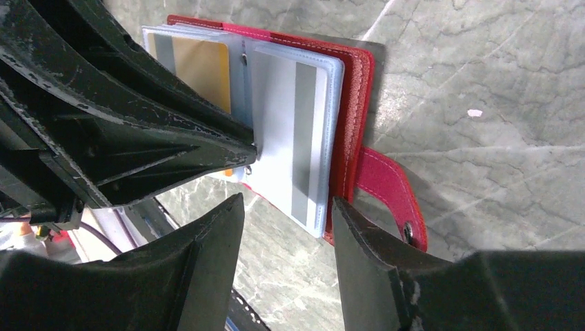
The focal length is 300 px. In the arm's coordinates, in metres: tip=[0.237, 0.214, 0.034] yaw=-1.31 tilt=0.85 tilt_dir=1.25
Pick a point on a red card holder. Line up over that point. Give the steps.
Red card holder: at (352, 156)
Where the gripper would land: (302, 192)
Error right in the picture ≈ 0.024 m
Error up in the picture ≈ 0.027 m
Picture right, in the arm's axes = (cos(yaw), sin(yaw)) = (cos(-1.31), sin(-1.31)) = (0.258, -0.966)
Picture up, in the arm's axes = (-sin(yaw), cos(yaw)) = (0.966, 0.258)
Move = error right × picture right + error up × picture up = 0.024 × (0.258, -0.966) + 0.027 × (0.966, 0.258) = (0.032, -0.016) m
Target = tip + move = (0.237, 0.214) + (0.032, -0.016) = (0.269, 0.198) m
Distance to move = √(0.032² + (-0.016)²) = 0.036 m
Lined up already (within 0.02 m)? 0.036 ≥ 0.02, so no
